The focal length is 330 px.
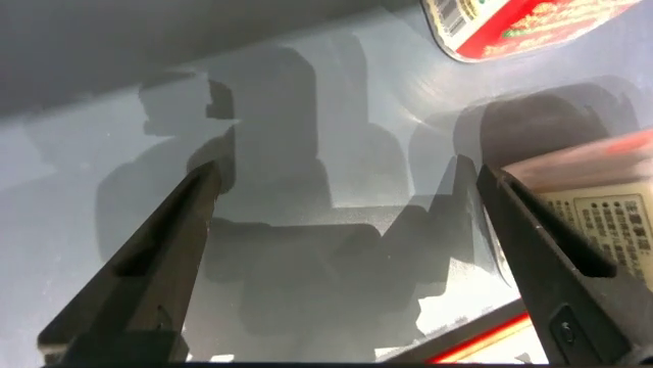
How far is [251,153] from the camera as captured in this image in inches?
5.00

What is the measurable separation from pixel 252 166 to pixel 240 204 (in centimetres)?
1.5

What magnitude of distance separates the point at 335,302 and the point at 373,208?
3.9 cm

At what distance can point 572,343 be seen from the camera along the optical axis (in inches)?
3.00

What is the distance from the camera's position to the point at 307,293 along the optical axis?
4.82 inches

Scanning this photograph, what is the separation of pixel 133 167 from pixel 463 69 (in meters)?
0.140

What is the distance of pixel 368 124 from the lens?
0.135 m

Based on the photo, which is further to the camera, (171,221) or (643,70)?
(643,70)

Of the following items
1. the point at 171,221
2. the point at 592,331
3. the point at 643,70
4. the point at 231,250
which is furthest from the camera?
the point at 643,70

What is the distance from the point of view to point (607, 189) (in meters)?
0.092

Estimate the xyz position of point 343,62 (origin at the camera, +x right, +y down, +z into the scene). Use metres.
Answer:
(0.007, -0.053, 0.137)

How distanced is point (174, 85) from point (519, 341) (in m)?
0.171

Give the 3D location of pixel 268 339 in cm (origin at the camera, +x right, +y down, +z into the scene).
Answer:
(-2.1, 5.3, 11.8)

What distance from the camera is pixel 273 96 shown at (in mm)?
131

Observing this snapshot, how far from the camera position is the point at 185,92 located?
127mm

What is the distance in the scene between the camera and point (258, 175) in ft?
0.415

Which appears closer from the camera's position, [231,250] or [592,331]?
[592,331]

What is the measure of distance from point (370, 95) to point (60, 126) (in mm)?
118

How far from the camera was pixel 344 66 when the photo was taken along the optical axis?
13.6 cm

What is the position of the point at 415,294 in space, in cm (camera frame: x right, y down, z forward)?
(3.4, 4.0, 12.8)

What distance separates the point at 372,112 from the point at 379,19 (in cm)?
4.2

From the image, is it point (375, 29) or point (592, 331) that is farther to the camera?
point (375, 29)

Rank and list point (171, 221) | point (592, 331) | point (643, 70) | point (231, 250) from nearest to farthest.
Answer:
point (592, 331) < point (171, 221) < point (231, 250) < point (643, 70)
